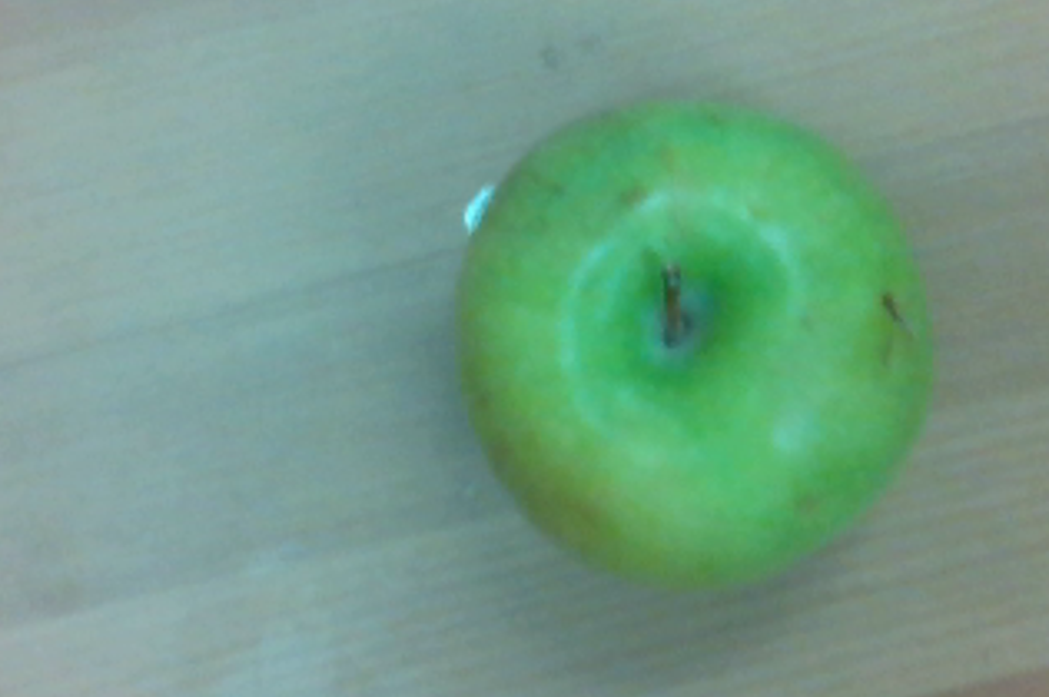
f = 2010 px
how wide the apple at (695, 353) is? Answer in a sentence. My estimate is 6.4cm.
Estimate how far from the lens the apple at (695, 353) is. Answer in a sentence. It's roughly 27.0cm from the lens.
